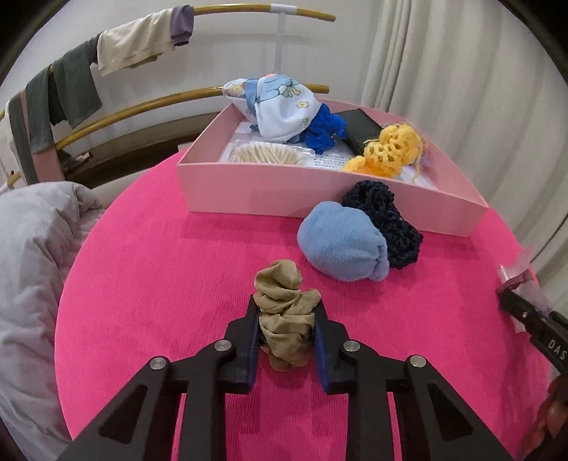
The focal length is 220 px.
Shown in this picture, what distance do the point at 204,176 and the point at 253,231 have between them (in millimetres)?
56

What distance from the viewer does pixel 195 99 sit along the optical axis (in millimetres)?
811

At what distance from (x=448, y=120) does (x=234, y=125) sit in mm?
1163

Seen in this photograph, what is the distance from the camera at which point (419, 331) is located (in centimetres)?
12.4

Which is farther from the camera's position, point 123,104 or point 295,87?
point 123,104

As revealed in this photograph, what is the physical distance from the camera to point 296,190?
0.16 metres

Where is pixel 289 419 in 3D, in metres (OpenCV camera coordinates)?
(0.003, 0.091, 0.092)

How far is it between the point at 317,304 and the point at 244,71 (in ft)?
4.88

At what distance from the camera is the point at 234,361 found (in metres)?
0.07

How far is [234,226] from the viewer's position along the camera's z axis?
0.17 metres

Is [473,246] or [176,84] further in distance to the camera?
[176,84]

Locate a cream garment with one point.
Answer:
(131, 46)

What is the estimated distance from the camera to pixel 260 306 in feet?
0.35

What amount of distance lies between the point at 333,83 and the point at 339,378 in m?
1.77

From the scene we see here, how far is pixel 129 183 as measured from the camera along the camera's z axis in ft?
3.21

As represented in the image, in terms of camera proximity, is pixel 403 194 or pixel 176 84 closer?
pixel 403 194

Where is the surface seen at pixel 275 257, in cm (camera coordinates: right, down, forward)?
(-0.5, 0.7, 15.5)

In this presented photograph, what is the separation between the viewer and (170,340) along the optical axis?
114mm

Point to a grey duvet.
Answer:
(32,255)
